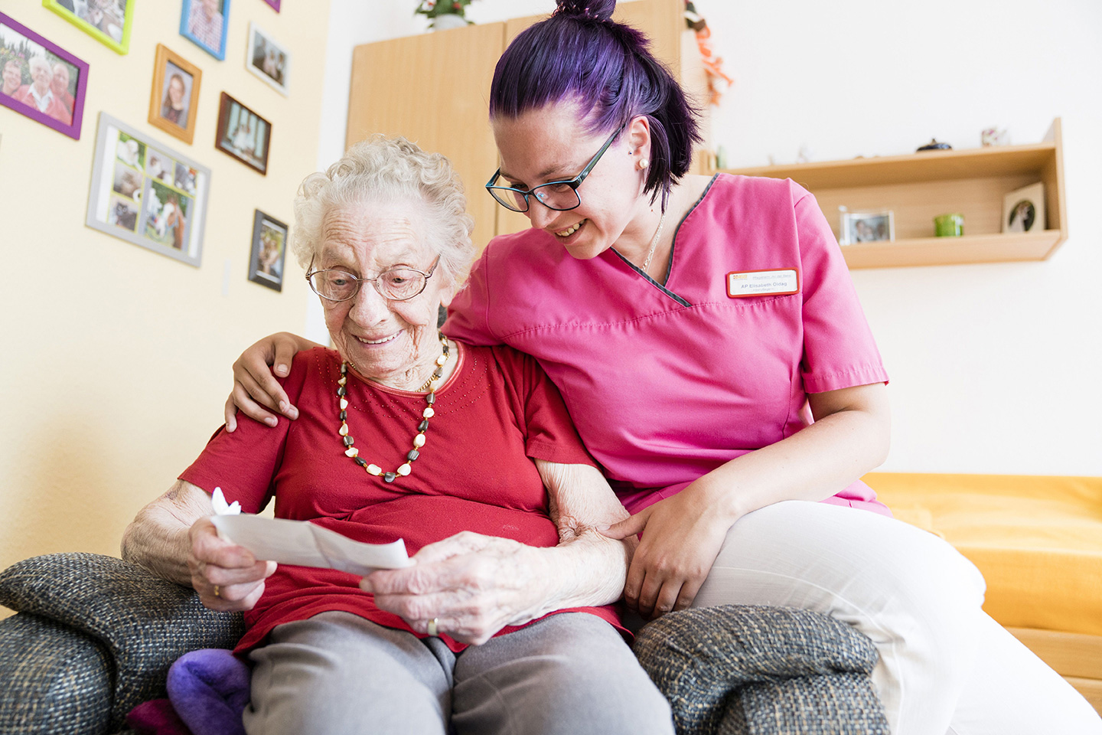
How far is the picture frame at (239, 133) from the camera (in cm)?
248.4
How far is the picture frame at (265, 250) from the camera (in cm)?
261.9
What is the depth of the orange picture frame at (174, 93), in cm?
219.5
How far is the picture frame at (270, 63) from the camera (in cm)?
263.1
